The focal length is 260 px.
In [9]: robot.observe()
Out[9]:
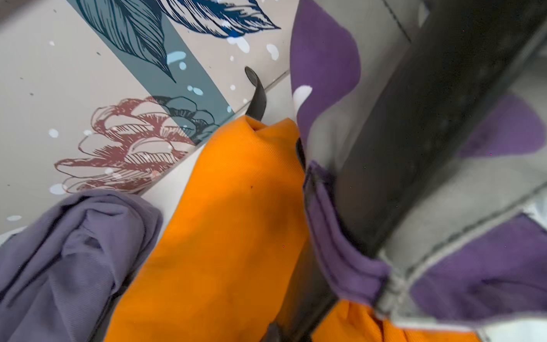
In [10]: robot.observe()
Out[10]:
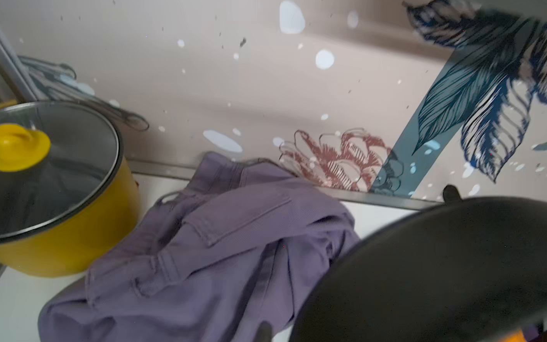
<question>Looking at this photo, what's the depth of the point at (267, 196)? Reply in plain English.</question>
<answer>Maybe 30.1cm.</answer>
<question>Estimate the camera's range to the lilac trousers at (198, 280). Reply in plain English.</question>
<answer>That's 24.6cm.</answer>
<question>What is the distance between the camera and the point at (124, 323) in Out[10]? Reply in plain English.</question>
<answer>Approximately 24.5cm.</answer>
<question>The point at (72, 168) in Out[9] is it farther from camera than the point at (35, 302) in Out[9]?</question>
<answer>yes</answer>
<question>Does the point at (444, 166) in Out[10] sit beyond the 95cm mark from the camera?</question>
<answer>no</answer>
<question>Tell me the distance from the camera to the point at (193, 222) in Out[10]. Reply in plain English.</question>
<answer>I'd estimate 25.0cm.</answer>
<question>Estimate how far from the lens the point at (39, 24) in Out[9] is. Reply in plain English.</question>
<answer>I'd estimate 31.7cm.</answer>
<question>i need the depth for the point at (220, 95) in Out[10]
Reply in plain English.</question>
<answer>Close to 37.4cm.</answer>
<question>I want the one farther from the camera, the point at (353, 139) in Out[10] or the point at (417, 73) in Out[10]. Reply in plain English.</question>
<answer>Farther: the point at (353, 139) in Out[10]</answer>
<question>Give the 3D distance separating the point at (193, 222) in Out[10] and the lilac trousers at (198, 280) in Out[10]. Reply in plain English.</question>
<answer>My estimate is 5.1cm.</answer>
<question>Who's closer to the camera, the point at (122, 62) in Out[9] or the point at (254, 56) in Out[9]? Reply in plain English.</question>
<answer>Going with the point at (122, 62) in Out[9].</answer>
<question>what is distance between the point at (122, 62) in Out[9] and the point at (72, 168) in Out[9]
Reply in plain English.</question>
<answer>16.6cm</answer>
